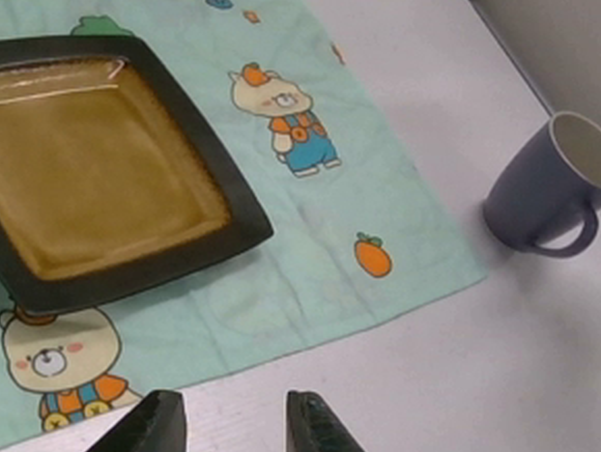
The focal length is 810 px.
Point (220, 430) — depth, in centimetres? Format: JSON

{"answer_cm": 47.3}

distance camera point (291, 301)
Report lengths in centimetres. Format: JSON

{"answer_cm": 55.8}

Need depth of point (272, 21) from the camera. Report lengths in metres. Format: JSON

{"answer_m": 0.744}

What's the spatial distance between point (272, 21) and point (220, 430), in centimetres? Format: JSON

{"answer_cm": 40.6}

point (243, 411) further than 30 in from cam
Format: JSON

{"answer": false}

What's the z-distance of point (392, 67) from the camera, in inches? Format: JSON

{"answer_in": 31.3}

